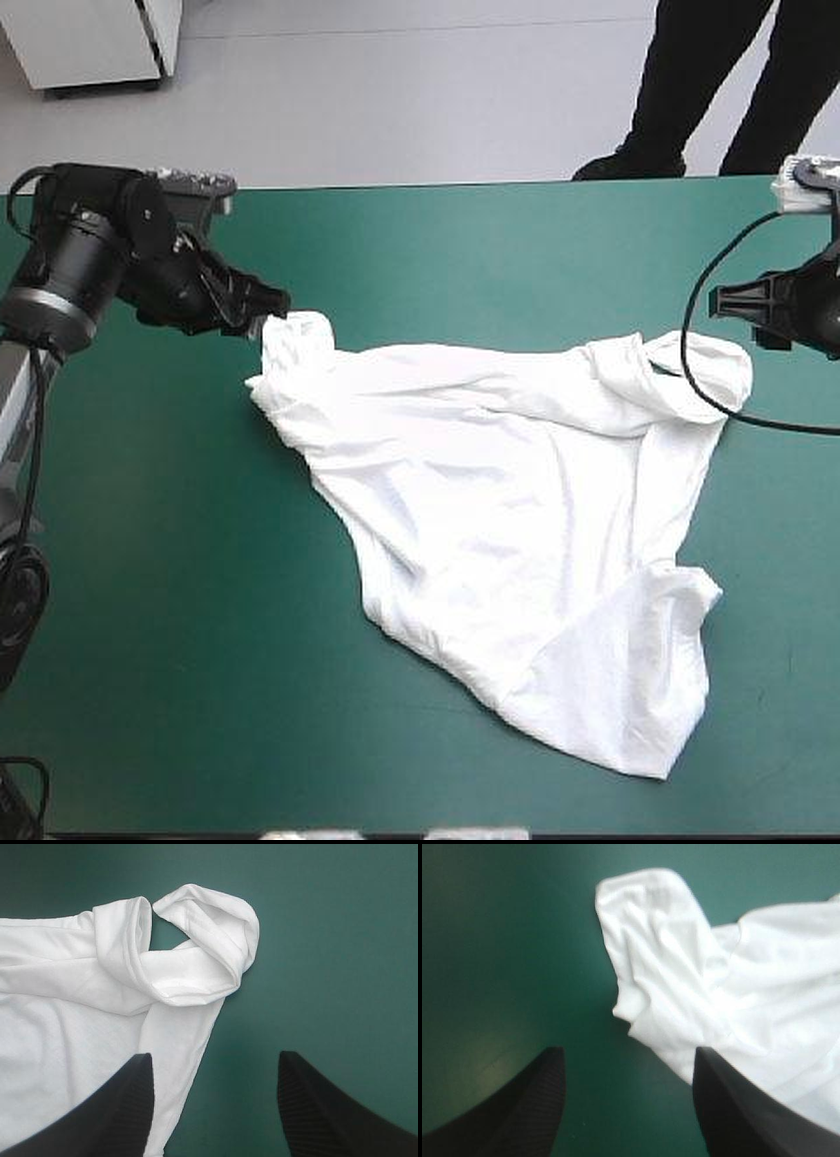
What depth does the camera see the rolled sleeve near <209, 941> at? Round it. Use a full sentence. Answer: The camera sees the rolled sleeve near <209, 941> at a depth of 13 inches.
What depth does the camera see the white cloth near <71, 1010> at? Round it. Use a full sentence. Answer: The camera sees the white cloth near <71, 1010> at a depth of 14 inches.
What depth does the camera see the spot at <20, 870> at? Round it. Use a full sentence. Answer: The camera sees the spot at <20, 870> at a depth of 15 inches.
